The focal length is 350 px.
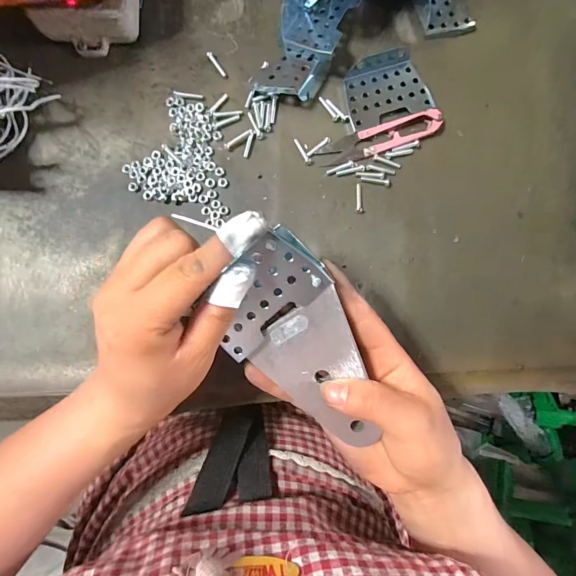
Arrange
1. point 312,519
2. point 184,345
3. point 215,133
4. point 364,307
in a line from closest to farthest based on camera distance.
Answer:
point 184,345
point 364,307
point 312,519
point 215,133

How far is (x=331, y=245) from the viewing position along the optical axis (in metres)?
0.271

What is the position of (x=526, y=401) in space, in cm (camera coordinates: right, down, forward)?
(57.6, 27.4, 83.4)

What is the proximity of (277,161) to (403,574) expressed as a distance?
27.8 centimetres

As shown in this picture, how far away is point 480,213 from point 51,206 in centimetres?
33.7

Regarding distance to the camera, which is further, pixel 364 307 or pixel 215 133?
pixel 215 133

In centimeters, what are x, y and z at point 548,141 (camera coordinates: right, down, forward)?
(21.6, -12.2, 28.7)

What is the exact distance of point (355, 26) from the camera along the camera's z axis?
0.953ft

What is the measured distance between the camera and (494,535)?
222 millimetres

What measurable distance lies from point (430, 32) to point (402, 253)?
0.620 feet

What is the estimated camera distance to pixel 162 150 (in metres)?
0.268

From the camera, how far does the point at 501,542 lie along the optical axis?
8.83 inches

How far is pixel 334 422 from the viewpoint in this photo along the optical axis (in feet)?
0.682

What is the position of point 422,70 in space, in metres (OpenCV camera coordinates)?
(0.112, -0.181, 0.288)

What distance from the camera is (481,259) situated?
27.8 centimetres

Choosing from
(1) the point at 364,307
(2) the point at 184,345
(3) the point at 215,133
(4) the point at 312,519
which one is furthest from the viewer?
(3) the point at 215,133

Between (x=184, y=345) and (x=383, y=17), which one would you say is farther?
(x=383, y=17)

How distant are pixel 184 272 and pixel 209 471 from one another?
0.594 feet

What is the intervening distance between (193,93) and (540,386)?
36.7 cm

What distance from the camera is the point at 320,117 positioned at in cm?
28.1

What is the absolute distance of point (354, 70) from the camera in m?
0.279

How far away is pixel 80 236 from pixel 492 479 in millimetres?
936

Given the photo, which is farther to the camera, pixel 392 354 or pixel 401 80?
pixel 401 80
